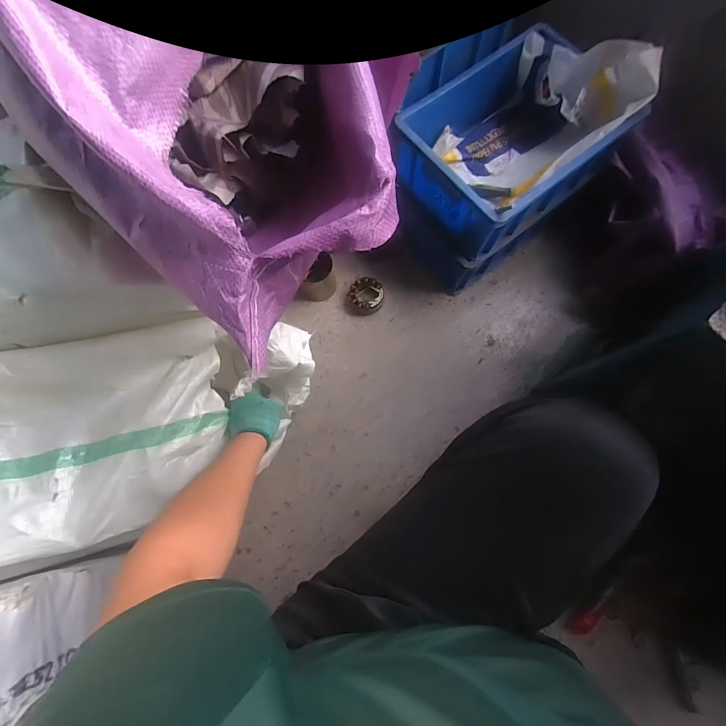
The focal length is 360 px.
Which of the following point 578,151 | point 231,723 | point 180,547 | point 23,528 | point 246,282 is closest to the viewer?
point 231,723

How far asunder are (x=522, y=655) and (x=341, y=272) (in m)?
0.78

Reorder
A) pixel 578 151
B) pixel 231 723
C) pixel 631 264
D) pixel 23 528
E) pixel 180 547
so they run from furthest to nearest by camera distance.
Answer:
pixel 631 264 > pixel 578 151 > pixel 23 528 > pixel 180 547 > pixel 231 723

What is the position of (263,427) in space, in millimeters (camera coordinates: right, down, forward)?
(-164, 106, 589)

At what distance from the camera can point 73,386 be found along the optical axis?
524mm

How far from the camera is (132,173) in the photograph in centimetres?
24.8

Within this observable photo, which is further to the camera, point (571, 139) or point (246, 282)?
point (571, 139)

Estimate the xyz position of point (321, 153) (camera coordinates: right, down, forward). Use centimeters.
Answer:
(-5.5, -27.4, 46.7)

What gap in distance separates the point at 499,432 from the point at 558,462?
6.4 centimetres

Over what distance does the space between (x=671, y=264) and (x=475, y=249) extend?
15.01 inches

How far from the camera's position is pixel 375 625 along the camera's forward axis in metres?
0.35

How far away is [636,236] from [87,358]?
1.05 metres

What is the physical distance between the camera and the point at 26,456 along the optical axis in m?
0.51

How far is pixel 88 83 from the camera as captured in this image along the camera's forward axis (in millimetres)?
273

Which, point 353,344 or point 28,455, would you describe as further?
point 353,344

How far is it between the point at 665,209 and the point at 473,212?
39.3 centimetres

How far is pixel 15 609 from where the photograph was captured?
405 millimetres

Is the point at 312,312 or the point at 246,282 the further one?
the point at 312,312

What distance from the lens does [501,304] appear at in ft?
2.96

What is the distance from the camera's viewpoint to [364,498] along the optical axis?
31.05 inches

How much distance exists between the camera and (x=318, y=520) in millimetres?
778

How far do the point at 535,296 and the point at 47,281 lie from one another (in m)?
0.96

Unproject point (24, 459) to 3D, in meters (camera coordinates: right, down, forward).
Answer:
(-0.480, 0.137, 0.509)
